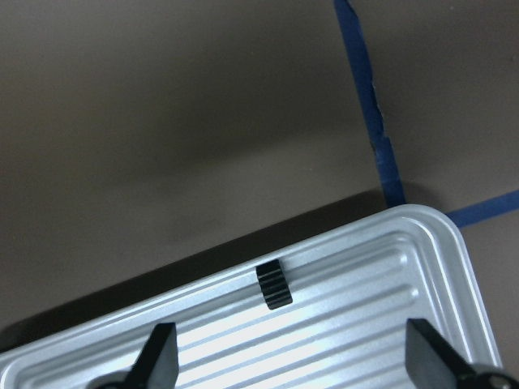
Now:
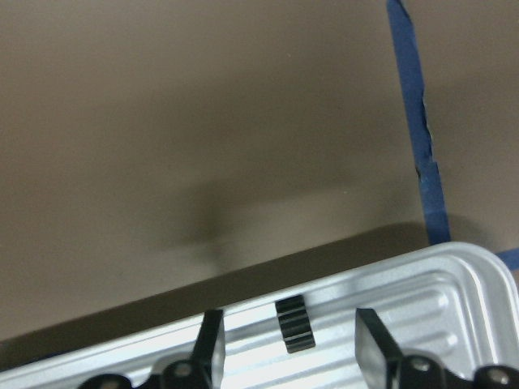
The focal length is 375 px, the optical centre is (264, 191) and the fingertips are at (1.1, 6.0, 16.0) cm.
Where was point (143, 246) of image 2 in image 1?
[139, 229]
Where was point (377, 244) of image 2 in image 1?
[343, 212]
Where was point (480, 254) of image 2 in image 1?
[430, 214]
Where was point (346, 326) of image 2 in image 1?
[321, 285]
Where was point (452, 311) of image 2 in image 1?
[412, 266]
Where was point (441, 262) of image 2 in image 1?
[399, 224]
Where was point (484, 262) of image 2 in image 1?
[435, 220]
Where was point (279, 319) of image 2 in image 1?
[260, 281]
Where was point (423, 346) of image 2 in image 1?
[389, 299]
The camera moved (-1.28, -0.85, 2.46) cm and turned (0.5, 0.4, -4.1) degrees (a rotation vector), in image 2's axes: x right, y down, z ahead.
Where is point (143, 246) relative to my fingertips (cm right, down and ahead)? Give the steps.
Match in image 1: (139, 229)
Lens distortion: small
Without the rotation = (139, 229) rotated by (-0.5, -0.4, 4.1) degrees = (133, 223)
Parallax in y = 223 - 246 = -23 px
Pixels from centre = 223 - 191 = 32 px
Depth = (focal length * move down - pixels from centre * move ahead) / parallax = (375 * (-0.85) - 32 * 2.46) / (-23) = (-318.75 - 78.72) / (-23) = -397.47 / (-23) = 17.3 cm
Right of the camera = (x - centre x) * depth / focal length = (143 - 264) * 17.3 / 375 = -5.6 cm
Down from the camera = (y - centre y) * depth / focal length = (246 - 191) * 17.3 / 375 = 2.5 cm
From the fingertips = (right, down, depth) - fingertips = (-5.6, 2.5, 17.3) - (1.1, 6.0, 16.0) = (-6.7, -3.5, 1.3) cm
Between the fingers? no
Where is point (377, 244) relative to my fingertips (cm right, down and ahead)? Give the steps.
Match in image 1: (343, 212)
Lens distortion: small
Without the rotation = (343, 212) rotated by (-0.5, -0.4, 4.1) degrees = (338, 221)
Parallax in x = 338 - 377 = -39 px
Pixels from centre = 338 - 264 = 74 px
Depth = (focal length * move right - pixels from centre * move ahead) / parallax = (375 * (-1.28) - 74 * 2.46) / (-39) = (-480 - 182.04) / (-39) = -662.04 / (-39) = 17.0 cm
Right of the camera = (x - centre x) * depth / focal length = (377 - 264) * 17.0 / 375 = 5.1 cm
Down from the camera = (y - centre y) * depth / focal length = (244 - 191) * 17.0 / 375 = 2.4 cm
From the fingertips = (right, down, depth) - fingertips = (5.1, 2.4, 17.0) - (1.1, 6.0, 16.0) = (4.0, -3.6, 1.0) cm
Between the fingers? no
